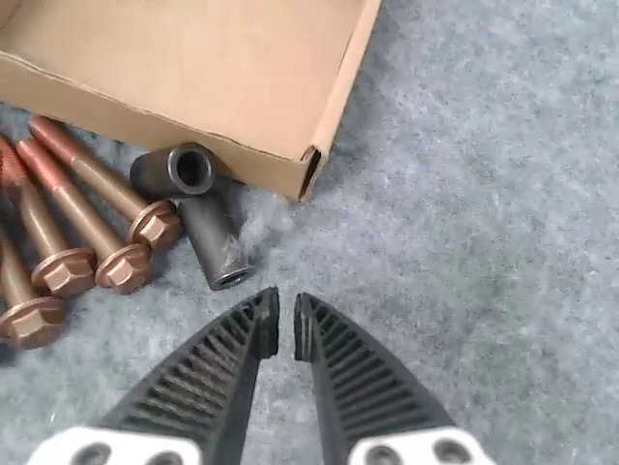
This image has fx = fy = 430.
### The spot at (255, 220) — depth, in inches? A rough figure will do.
7in

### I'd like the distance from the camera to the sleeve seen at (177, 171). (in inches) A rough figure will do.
6in

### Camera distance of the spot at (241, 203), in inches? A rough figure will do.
7in

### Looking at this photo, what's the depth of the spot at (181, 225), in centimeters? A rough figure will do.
16cm

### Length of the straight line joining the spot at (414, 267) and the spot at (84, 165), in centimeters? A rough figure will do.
13cm

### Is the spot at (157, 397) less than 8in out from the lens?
yes

